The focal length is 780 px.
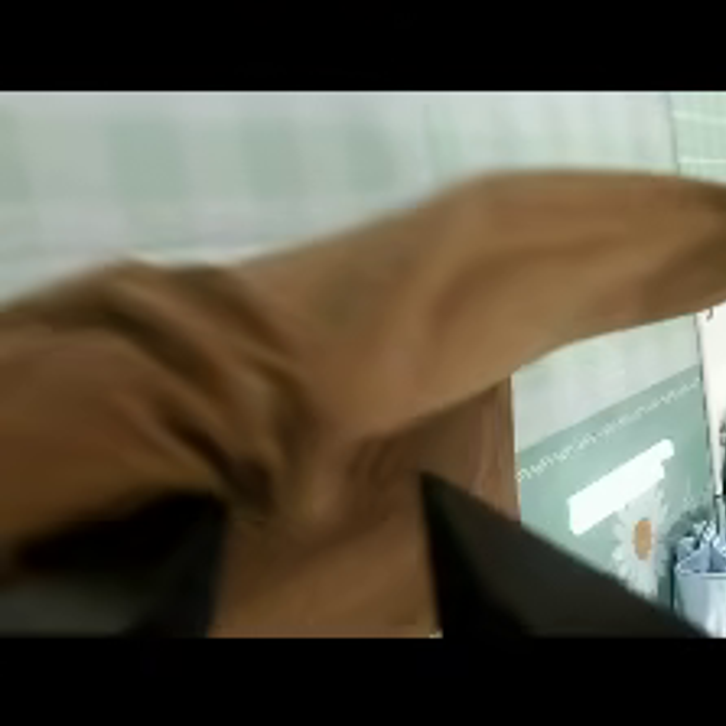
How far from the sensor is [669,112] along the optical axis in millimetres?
773

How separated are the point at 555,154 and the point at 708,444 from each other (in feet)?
1.241

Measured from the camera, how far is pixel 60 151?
33.1cm

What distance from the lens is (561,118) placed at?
0.627m

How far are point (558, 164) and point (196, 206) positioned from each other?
13.44 inches

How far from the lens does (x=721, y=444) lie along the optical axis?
0.840 meters

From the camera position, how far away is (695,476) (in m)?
0.785

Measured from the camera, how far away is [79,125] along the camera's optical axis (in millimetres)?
339

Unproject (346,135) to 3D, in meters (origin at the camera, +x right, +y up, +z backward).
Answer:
(-0.009, 0.132, -0.455)

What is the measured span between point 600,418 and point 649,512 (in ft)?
0.399

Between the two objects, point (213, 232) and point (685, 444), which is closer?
point (213, 232)

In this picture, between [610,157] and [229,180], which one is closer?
[229,180]

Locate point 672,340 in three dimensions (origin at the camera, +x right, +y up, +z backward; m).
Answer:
(0.298, 0.022, -0.763)

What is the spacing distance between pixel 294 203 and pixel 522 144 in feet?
0.769

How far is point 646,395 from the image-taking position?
2.350 feet

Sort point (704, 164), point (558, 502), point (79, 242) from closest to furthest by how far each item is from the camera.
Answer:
point (79, 242) < point (558, 502) < point (704, 164)

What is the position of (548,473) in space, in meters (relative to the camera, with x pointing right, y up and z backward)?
(0.138, -0.083, -0.587)

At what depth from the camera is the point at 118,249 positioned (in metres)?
0.348

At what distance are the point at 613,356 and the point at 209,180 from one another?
41.6 centimetres

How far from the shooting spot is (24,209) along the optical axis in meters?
0.318

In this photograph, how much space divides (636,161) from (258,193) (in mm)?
440

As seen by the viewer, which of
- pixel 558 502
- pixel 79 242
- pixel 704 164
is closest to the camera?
pixel 79 242
